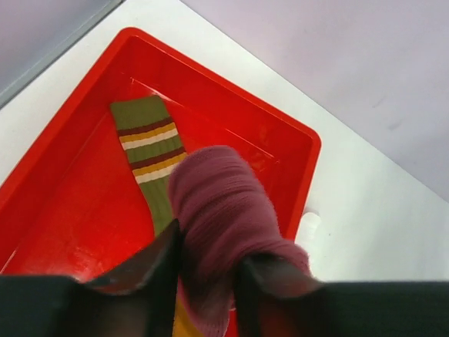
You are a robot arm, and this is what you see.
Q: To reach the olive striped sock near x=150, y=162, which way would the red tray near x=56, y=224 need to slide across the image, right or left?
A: right
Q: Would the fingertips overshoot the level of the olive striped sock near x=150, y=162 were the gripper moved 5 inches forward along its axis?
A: no
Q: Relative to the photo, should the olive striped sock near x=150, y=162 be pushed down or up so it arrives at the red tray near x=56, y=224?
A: down
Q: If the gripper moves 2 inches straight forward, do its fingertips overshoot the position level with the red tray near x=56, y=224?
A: no
